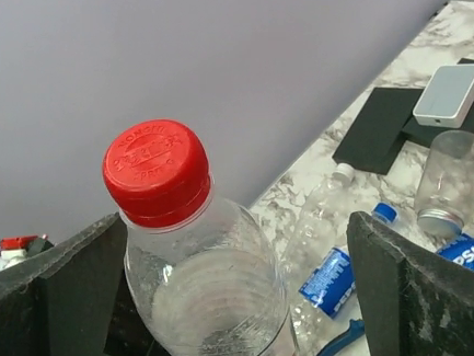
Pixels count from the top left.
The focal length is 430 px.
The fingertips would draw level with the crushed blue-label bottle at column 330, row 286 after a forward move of 15.7 cm.
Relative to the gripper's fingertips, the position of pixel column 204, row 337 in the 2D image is lower.
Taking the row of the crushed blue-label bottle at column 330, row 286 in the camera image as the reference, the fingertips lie above it.
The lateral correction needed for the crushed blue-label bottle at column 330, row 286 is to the right.
